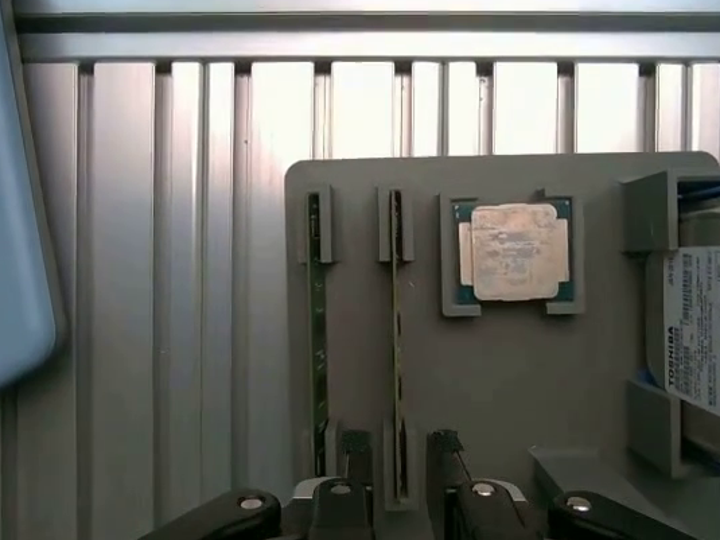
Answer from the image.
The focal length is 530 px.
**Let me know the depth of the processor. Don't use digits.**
nine inches

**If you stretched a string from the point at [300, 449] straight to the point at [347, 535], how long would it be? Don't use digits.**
seven inches

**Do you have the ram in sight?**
yes

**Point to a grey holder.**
[497, 396]

